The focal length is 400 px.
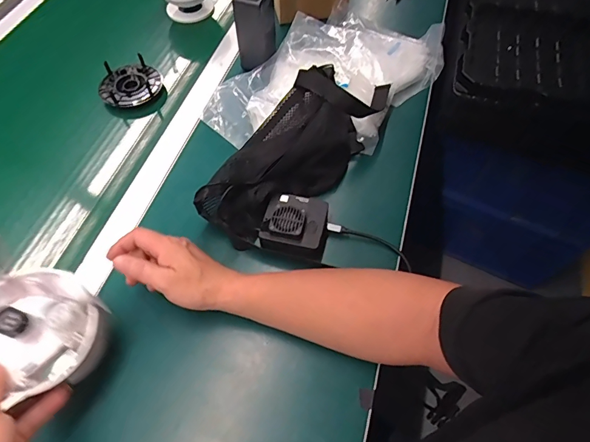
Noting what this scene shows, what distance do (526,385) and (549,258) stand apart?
101.9 cm

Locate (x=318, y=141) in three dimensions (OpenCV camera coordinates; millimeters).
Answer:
(32, -105, 532)

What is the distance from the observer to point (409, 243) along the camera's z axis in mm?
1274

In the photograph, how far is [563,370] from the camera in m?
0.25

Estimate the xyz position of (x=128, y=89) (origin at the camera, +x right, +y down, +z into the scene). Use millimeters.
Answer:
(-268, -212, 653)

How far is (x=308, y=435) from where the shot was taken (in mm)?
417

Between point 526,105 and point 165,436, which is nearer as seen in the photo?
point 165,436

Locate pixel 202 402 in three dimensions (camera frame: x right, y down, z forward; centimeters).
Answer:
(-9.9, 19.4, 43.1)

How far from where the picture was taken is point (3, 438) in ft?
1.04

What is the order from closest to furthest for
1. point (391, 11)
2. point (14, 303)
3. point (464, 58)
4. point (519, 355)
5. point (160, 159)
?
point (519, 355) → point (14, 303) → point (160, 159) → point (464, 58) → point (391, 11)

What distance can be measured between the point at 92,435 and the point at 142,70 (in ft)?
1.77

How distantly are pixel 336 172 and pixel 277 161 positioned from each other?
0.10m

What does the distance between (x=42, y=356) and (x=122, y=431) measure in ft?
0.38

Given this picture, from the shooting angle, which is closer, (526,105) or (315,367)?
(315,367)

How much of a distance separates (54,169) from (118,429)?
0.40m

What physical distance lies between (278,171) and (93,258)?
0.27 meters

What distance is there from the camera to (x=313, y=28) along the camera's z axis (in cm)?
67.3

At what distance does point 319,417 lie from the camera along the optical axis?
42.4 centimetres

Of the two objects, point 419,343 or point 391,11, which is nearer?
point 419,343

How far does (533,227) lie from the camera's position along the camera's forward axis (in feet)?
3.43

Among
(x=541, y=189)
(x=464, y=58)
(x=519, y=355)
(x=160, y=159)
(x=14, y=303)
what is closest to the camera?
(x=519, y=355)

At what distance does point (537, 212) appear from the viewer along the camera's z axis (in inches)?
39.47

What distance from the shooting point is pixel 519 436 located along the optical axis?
0.814 ft
